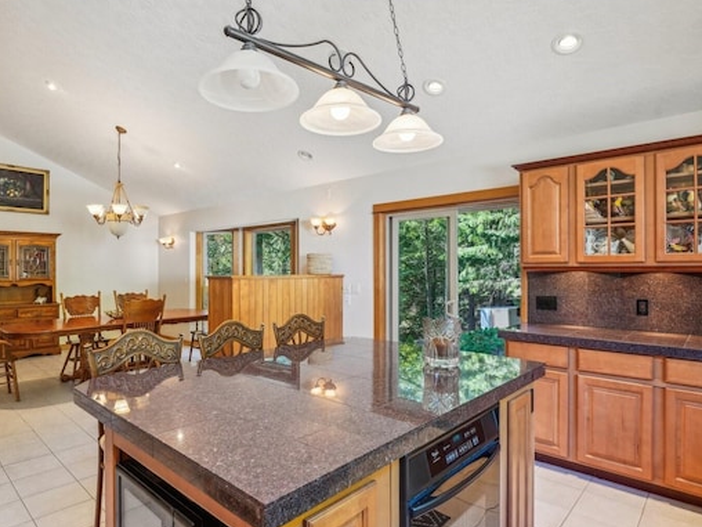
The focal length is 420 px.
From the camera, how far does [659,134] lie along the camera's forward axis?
308 cm

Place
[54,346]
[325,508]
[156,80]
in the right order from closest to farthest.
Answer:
[325,508], [156,80], [54,346]

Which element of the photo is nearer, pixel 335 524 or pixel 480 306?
pixel 335 524

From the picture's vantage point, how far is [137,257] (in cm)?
771

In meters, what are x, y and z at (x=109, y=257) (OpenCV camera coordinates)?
(-4.38, -0.10, 7.36)

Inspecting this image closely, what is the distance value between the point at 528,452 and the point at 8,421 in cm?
434

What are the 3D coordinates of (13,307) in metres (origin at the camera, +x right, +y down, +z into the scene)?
(-5.05, 0.66, 5.97)

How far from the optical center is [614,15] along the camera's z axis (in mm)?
2382

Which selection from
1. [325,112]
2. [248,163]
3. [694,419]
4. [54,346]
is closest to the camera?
[325,112]

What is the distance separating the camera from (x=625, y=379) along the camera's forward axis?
8.71 ft

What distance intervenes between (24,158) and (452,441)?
7.91 metres

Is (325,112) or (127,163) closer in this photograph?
(325,112)

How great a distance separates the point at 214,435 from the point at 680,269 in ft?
9.89

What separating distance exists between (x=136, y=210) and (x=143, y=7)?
283 centimetres

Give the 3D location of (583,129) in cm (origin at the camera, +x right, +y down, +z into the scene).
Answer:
(177, -102, 332)

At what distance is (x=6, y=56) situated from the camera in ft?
13.4

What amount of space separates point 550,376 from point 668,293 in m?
0.99

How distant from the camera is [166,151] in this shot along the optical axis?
5.17 metres

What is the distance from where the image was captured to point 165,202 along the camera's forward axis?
23.2 feet

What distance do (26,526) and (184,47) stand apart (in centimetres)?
337

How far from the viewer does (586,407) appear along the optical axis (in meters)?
2.79

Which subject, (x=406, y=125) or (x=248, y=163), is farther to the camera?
(x=248, y=163)

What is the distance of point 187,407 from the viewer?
1.26 m
